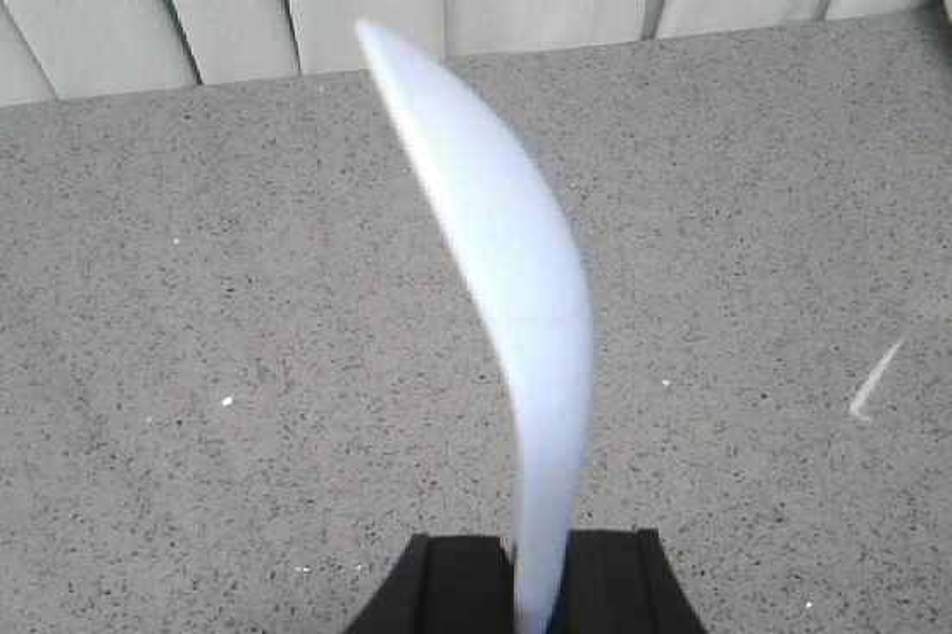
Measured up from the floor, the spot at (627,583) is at 27.0 cm.
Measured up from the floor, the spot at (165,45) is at 3.0 cm.
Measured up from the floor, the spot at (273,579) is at 0.0 cm.
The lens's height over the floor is 36.4 cm.
